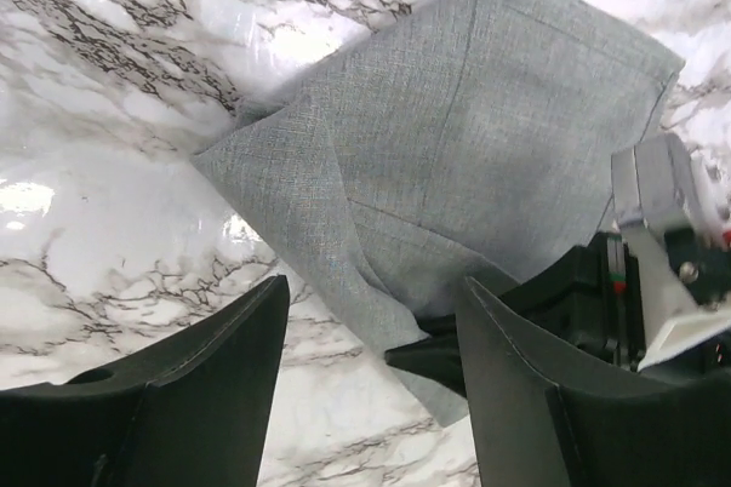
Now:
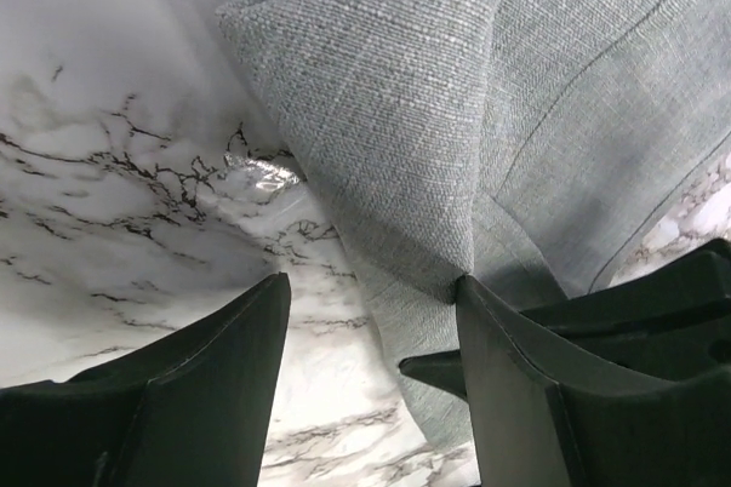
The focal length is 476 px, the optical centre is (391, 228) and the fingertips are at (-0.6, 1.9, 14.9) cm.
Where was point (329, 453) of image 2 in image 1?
[390, 462]
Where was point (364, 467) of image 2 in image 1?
[434, 474]
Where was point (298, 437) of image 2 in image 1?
[354, 448]
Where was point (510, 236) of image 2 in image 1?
[446, 248]
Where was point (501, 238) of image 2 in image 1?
[438, 251]
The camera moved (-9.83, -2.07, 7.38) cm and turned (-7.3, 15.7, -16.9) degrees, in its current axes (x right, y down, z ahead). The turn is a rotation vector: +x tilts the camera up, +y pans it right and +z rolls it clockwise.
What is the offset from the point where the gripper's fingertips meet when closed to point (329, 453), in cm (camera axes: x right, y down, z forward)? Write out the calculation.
In image 1: (390, 462)
Lens distortion: small
Corrected for the turn = (390, 462) rotated by (7.3, -15.7, 16.9) degrees = (200, 373)
Disparity in x = 200 - 329 = -129 px
Pixels from centre = 200 - 391 = -191 px
Depth = (focal length * move right - pixels from centre * move ahead) / disparity = (476 * (-9.83) - (-191) * 7.38) / (-129) = (-4679.08 - (-1409.58)) / (-129) = -3269.5 / (-129) = 25.3 cm
Right of the camera = (x - centre x) * depth / focal length = (329 - 391) * 25.3 / 476 = -3.3 cm
Down from the camera = (y - centre y) * depth / focal length = (453 - 228) * 25.3 / 476 = 12.0 cm
From the fingertips = (right, down, depth) - fingertips = (-3.3, 12.0, 25.3) - (-0.6, 1.9, 14.9) = (-2.7, 10.1, 10.4) cm
Between the fingers? no
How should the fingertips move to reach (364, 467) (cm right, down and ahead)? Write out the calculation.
In image 1: (434, 474)
Lens distortion: small
Corrected for the turn = (434, 474) rotated by (7.3, -15.7, 16.9) degrees = (242, 391)
Disparity in x = 242 - 364 = -122 px
Pixels from centre = 242 - 391 = -149 px
Depth = (focal length * move right - pixels from centre * move ahead) / disparity = (476 * (-9.83) - (-149) * 7.38) / (-122) = (-4679.08 - (-1099.62)) / (-122) = -3579.46 / (-122) = 29.3 cm
Right of the camera = (x - centre x) * depth / focal length = (364 - 391) * 29.3 / 476 = -1.7 cm
Down from the camera = (y - centre y) * depth / focal length = (467 - 228) * 29.3 / 476 = 14.7 cm
From the fingertips = (right, down, depth) - fingertips = (-1.7, 14.7, 29.3) - (-0.6, 1.9, 14.9) = (-1.1, 12.8, 14.4) cm
Between the fingers? no
